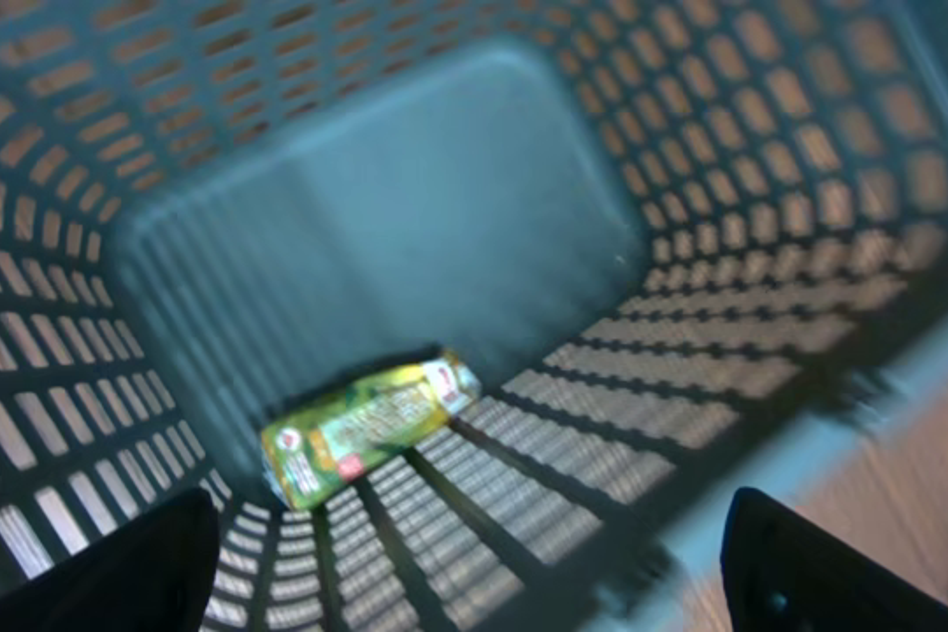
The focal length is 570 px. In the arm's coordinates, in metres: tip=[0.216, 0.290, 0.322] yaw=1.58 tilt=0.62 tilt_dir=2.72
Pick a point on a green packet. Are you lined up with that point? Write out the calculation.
Green packet: pixel (330, 439)
Where the gripper would land if lowered vertically: (337, 413)
Error right in the picture: about -0.003 m
Error up in the picture: about -0.015 m
Picture right, in the arm's axes = (cos(yaw), sin(yaw)) = (cos(1.58), sin(1.58)) = (-0.009, 1.000)
Picture up, in the arm's axes = (-sin(yaw), cos(yaw)) = (-1.000, -0.009)
Move = error right * picture right + error up * picture up = -0.003 * (-0.009, 1.000) + (-0.015) * (-1.000, -0.009) = (0.015, -0.003) m
New position = tip + move = (0.216, 0.290) + (0.015, -0.003) = (0.231, 0.287) m
Distance to move = sqrt(0.015^2 + (-0.003)^2) = 0.015 m
Lined up (within 0.02 m)? 0.015 < 0.02, so yes
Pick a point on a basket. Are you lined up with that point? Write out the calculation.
Basket: pixel (659, 199)
Where the gripper would land if lowered vertically: (337, 413)
Error right in the picture: about 0.231 m
Error up in the picture: about 0.155 m
Picture right, in the arm's axes = (cos(yaw), sin(yaw)) = (cos(1.58), sin(1.58)) = (-0.009, 1.000)
Picture up, in the arm's axes = (-sin(yaw), cos(yaw)) = (-1.000, -0.009)
Move = error right * picture right + error up * picture up = 0.231 * (-0.009, 1.000) + 0.155 * (-1.000, -0.009) = (-0.157, 0.230) m
New position = tip + move = (0.216, 0.290) + (-0.157, 0.230) = (0.059, 0.520) m
Distance to move = sqrt((-0.157)^2 + 0.230^2) = 0.278 m
Lined up (within 0.02 m)? 0.278 >= 0.02, so no
